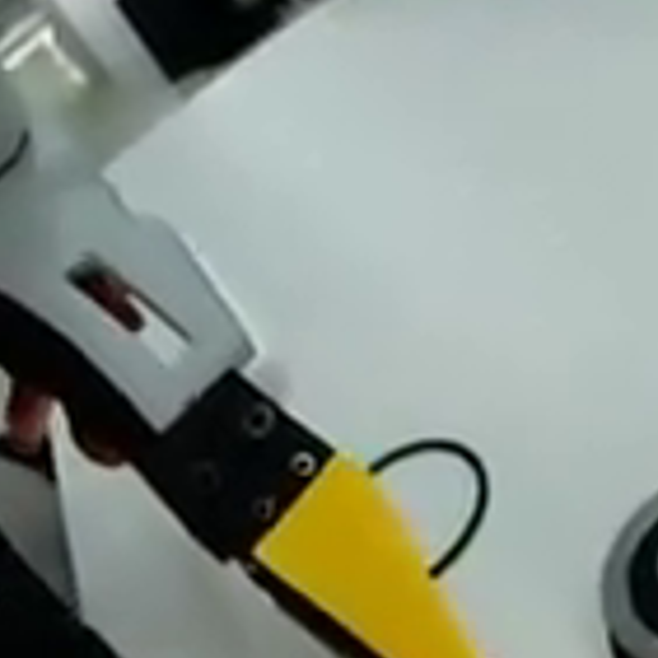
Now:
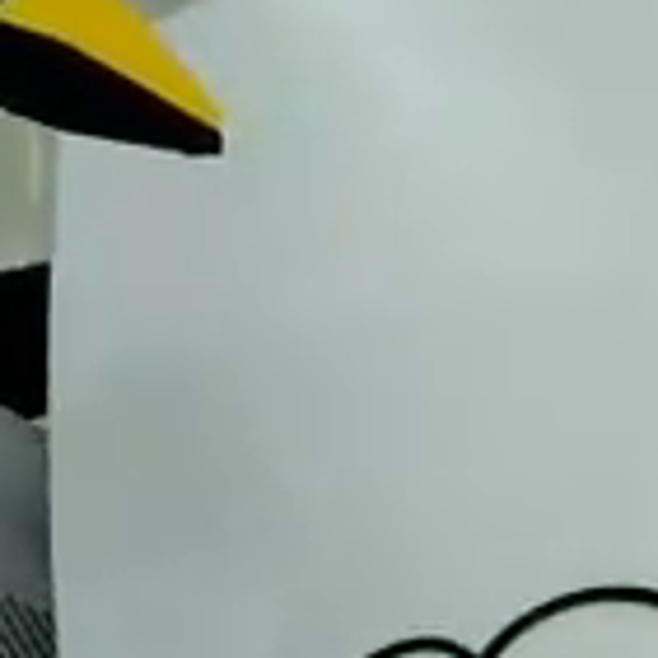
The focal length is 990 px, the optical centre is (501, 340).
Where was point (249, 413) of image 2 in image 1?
hidden
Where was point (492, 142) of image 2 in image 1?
[342, 202]
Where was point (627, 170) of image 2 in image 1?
[430, 197]
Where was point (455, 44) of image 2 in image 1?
[316, 139]
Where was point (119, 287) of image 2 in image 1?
hidden
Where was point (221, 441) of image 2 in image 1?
hidden
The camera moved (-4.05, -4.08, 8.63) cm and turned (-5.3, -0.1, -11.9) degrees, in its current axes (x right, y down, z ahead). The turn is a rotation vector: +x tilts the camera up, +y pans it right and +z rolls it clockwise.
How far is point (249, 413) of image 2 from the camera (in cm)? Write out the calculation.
Match in image 1: hidden, so can't triangulate
Estimated depth ≈ 21.4 cm
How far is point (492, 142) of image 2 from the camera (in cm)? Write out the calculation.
Match in image 1: (342, 202)
Lens distortion: small
Corrected for the turn = (342, 202) rotated by (5.3, 0.1, 11.9) degrees = (383, 77)
Shift in x = 383 - 492 = -109 px
Pixels from centre = 383 - 501 = -118 px
Depth = (focal length × move right - pixels from centre × move ahead) / shift = (990 × (-4.05) - (-118) × 8.63) / (-109) = (-4009.5 - (-1018.34)) / (-109) = -2991.16 / (-109) = 27.4 cm
